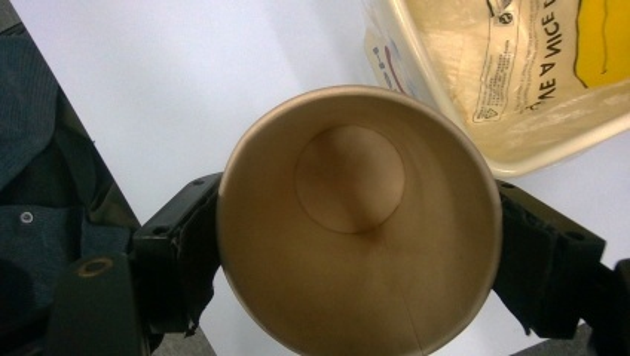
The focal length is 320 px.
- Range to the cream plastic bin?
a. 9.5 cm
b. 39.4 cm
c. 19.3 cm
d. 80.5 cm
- c.
